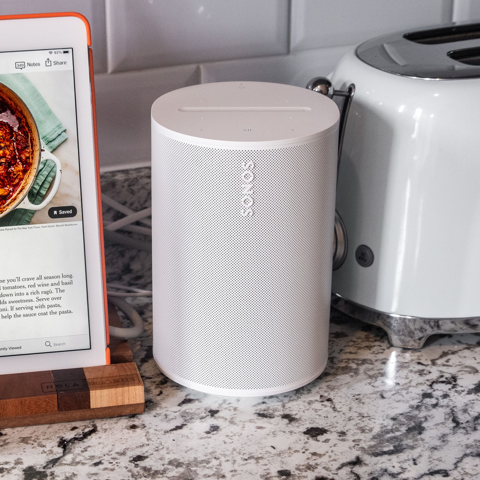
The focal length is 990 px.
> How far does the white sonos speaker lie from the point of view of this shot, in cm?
62.3 cm
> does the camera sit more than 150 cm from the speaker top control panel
No
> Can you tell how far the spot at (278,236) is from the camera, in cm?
62.7 cm
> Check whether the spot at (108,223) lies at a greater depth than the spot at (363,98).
Yes
